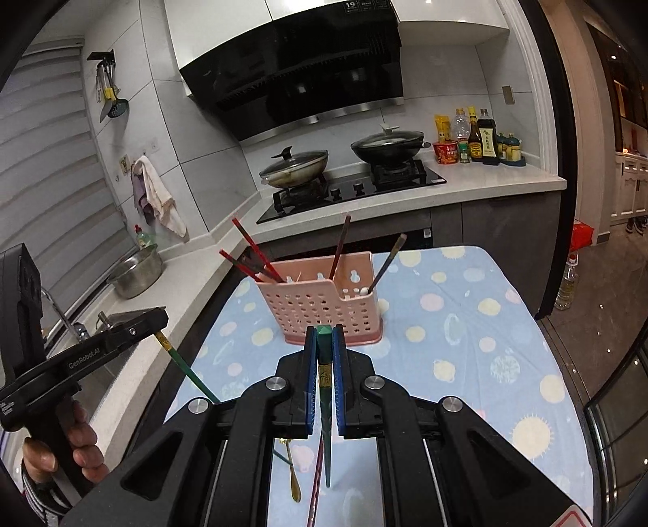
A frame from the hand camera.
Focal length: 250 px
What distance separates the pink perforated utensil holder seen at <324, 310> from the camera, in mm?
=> 390mm from the camera.
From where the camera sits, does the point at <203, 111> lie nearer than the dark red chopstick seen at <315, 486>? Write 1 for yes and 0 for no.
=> 0
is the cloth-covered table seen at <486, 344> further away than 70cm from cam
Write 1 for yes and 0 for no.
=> 0
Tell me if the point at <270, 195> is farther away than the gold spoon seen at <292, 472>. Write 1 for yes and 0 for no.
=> 1
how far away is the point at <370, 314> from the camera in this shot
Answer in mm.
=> I'd say 384mm.
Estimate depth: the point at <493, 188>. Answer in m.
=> Approximately 0.688m.
